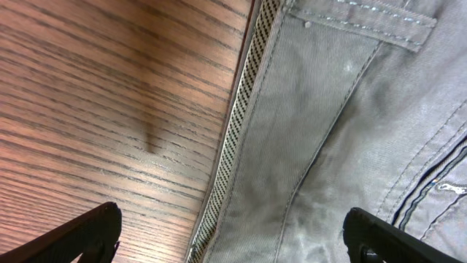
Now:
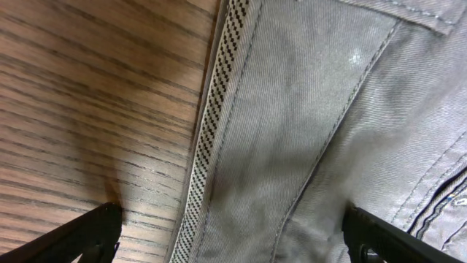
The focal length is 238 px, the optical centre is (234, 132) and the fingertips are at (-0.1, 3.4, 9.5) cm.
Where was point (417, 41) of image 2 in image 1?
[395, 55]
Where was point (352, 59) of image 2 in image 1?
[346, 68]
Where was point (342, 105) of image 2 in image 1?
[340, 102]
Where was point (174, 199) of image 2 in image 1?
[206, 174]
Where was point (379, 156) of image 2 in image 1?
[372, 145]
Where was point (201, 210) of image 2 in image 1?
[229, 178]
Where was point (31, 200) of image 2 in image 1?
[100, 169]
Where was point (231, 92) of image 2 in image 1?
[255, 91]
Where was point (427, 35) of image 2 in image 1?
[402, 52]
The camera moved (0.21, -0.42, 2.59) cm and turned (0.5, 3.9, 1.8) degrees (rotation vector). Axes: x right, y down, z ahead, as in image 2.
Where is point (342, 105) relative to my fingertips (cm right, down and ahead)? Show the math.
Match in image 1: (340, 102)
Lens distortion: small
With the camera's turn undone = (340, 102) rotated by (-0.5, -3.9, -1.8) degrees = (320, 102)
Disparity in x = 320 − 342 = -22 px
Pixels from centre = 320 − 234 = 86 px
Depth = (focal length × move right − pixels from centre × move ahead) ÷ disparity = (238 × 0.21 − 86 × 2.59) ÷ (-22) = (49.98 − 222.74) ÷ (-22) = -172.76 ÷ (-22) = 7.9 cm
Right of the camera = (x − centre x) × depth ÷ focal length = (342 − 234) × 7.9 ÷ 238 = 3.6 cm
Down from the camera = (y − centre y) × depth ÷ focal length = (105 − 132) × 7.9 ÷ 238 = -0.9 cm
From the fingertips = (right, down, depth) − fingertips = (3.6, -0.9, 7.9) − (-0.1, 3.4, 9.5) = (3.7, -4.3, -1.6) cm
Between the fingers? no
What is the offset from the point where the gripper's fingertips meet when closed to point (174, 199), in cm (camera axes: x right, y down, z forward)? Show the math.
Match in image 1: (206, 174)
Lens distortion: small
With the camera's turn undone = (206, 174) rotated by (-0.5, -3.9, -1.8) degrees = (191, 178)
Disparity in y = 178 − 199 = -21 px
Pixels from centre = 178 − 132 = 46 px
Depth = (focal length × move down − pixels from centre × move ahead) ÷ disparity = (238 × (-0.42) − 46 × 2.59) ÷ (-21) = (-99.96 − 119.14) ÷ (-21) = -219.1 ÷ (-21) = 10.4 cm
Right of the camera = (x − centre x) × depth ÷ focal length = (174 − 234) × 10.4 ÷ 238 = -2.6 cm
Down from the camera = (y − centre y) × depth ÷ focal length = (199 − 132) × 10.4 ÷ 238 = 2.9 cm
From the fingertips = (right, down, depth) − fingertips = (-2.6, 2.9, 10.4) − (-0.1, 3.4, 9.5) = (-2.5, -0.5, 0.9) cm
Between the fingers? maybe
